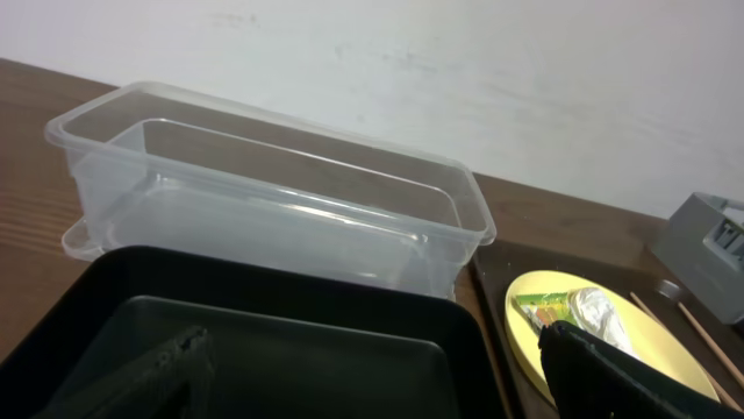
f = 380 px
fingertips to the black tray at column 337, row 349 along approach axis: 0.13 m
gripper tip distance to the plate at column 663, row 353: 0.39 m
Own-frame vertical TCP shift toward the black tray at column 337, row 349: down
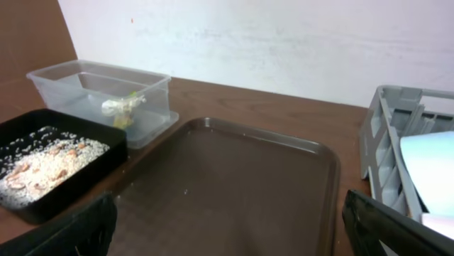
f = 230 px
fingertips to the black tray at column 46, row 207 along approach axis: 0.15 m
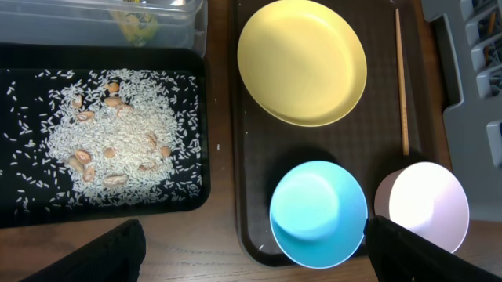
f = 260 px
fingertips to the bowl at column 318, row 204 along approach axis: 0.19 m
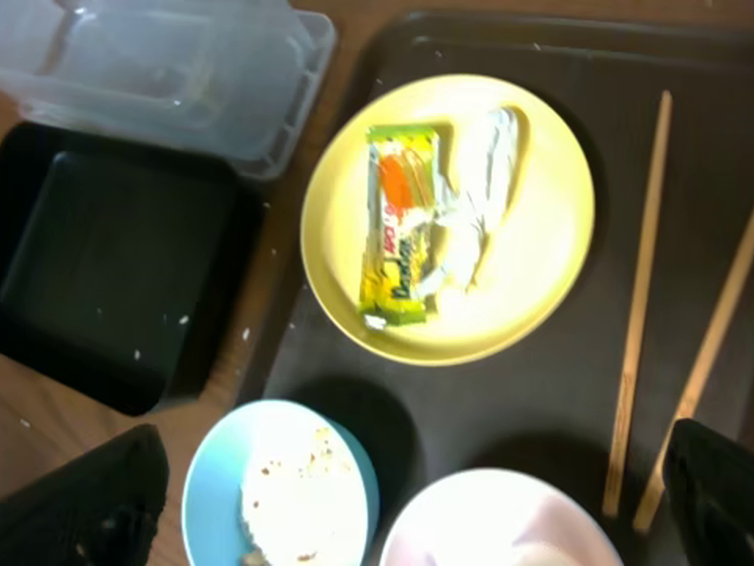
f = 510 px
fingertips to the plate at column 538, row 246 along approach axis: 0.21 m
